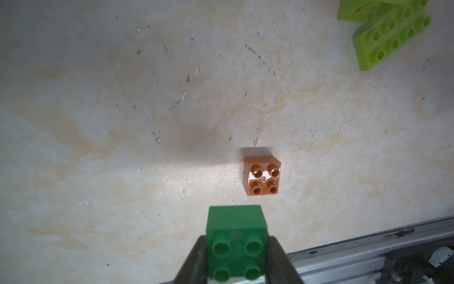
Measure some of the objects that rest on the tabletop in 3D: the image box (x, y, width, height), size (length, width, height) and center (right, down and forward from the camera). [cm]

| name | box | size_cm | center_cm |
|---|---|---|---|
| brown toy brick | [243, 156, 38, 40] | [3.2, 3.2, 2.2] | [3.1, 2.9, 15.1] |

